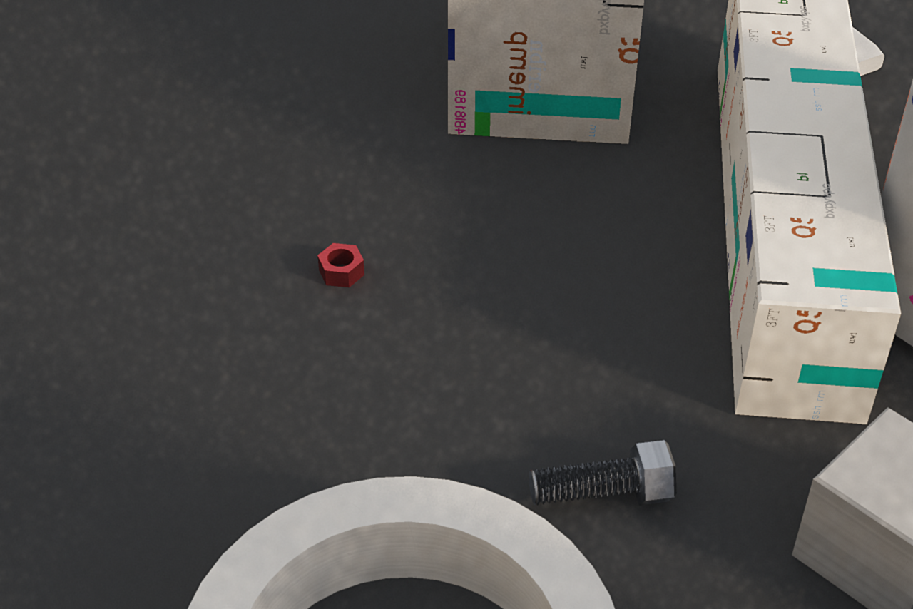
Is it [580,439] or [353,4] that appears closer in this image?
[580,439]

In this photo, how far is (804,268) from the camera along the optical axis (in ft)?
1.307

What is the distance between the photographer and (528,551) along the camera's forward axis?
0.358 m

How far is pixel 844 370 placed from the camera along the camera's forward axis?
0.404m

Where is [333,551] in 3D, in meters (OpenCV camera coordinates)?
(-0.031, 0.062, 0.366)

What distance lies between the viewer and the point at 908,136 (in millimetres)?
408

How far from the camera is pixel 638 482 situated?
39.2cm

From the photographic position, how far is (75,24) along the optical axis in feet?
1.849

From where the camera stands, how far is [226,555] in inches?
14.04

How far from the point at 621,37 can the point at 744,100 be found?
5.0 cm

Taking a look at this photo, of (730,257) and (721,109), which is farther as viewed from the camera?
(721,109)

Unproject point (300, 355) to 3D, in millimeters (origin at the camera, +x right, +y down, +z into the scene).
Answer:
(-47, 15, 438)

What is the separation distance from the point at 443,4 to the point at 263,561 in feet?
0.943

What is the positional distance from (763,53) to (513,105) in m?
0.087

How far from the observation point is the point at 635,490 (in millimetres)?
395

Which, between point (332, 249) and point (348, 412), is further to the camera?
point (332, 249)

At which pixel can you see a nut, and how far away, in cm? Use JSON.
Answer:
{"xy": [341, 257], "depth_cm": 46.5}

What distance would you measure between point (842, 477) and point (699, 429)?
2.43 inches
